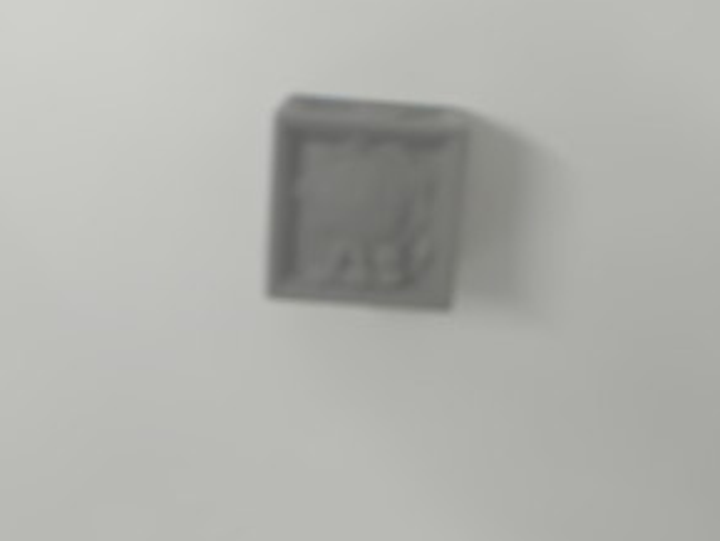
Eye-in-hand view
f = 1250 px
Let me know the depth of point (172,264). No need to be exact.

41 cm

What distance is there between point (33,229) and point (172,264)? No need to be exact.

5 cm

Measure how far point (358,343) and point (28,249) are from each other. No need to be exact.

11 cm

Find the depth of point (634,415). No need to be exact.

42 cm

What depth does the camera see point (28,249) at? No need to be exact.

41 cm

How far is point (254,21) away from point (634,415)? No need to be exact.

18 cm

